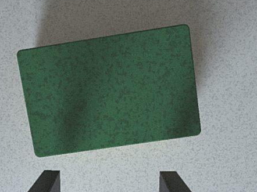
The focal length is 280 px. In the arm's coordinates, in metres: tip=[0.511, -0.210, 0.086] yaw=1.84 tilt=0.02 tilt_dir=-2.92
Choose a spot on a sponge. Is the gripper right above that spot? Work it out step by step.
Sponge: at (110, 91)
Where the gripper would land: (109, 158)
Error right in the image ~ 0.001 m
Error up in the image ~ 0.054 m
Image right, in the arm's axes = (cos(yaw), sin(yaw)) = (cos(1.84), sin(1.84)) = (-0.266, 0.964)
Image up, in the arm's axes = (-sin(yaw), cos(yaw)) = (-0.964, -0.266)
Move = error right * image right + error up * image up = 0.001 * (-0.266, 0.964) + 0.054 * (-0.964, -0.266) = (-0.052, -0.013) m
Goal = tip + move = (0.511, -0.210) + (-0.052, -0.013) = (0.459, -0.223) m
Distance to move = sqrt((-0.052)**2 + (-0.013)**2) = 0.054 m
Lined up (within 0.02 m)? 0.054 >= 0.02, so no
